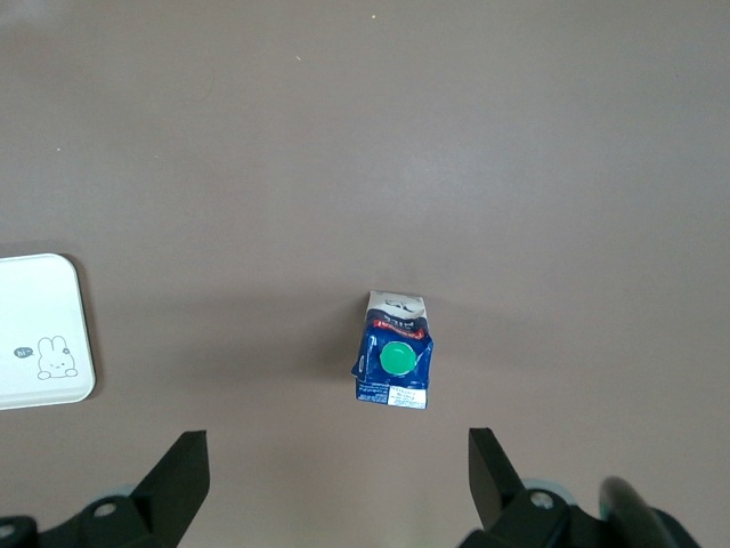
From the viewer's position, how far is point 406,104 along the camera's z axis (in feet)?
1.964

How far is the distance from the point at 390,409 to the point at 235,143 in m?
0.441

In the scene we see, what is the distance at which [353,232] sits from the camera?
622 millimetres

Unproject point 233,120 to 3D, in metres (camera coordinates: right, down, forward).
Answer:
(-0.185, -0.214, 0.605)

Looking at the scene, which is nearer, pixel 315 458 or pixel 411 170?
pixel 411 170

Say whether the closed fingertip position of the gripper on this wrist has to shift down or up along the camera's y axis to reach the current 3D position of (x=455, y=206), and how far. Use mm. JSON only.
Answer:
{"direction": "up", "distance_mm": 157}

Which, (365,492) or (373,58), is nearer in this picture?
(373,58)

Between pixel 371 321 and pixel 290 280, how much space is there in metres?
0.198

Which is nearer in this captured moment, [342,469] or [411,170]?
[411,170]

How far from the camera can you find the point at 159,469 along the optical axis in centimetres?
12.3

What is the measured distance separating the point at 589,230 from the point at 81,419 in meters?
0.798

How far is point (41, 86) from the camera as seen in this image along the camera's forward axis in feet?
1.979

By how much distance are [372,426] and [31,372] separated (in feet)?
1.669

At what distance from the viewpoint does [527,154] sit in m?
0.604

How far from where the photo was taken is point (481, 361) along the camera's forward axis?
25.28 inches

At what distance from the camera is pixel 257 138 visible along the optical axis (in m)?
0.608

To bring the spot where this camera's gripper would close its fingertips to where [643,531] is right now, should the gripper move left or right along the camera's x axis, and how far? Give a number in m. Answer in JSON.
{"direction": "right", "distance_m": 0.068}

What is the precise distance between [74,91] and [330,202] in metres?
0.384

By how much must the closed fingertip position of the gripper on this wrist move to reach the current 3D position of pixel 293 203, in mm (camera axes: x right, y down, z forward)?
(-93, -160, 454)

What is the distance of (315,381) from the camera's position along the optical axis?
0.651m

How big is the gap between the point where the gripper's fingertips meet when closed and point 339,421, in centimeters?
52.0

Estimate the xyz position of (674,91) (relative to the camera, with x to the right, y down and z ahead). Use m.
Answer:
(0.414, -0.248, 0.590)

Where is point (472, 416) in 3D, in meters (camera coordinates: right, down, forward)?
(0.156, 0.208, 0.653)

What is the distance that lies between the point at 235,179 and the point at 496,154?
1.192 feet

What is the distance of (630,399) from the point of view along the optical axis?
0.646 meters
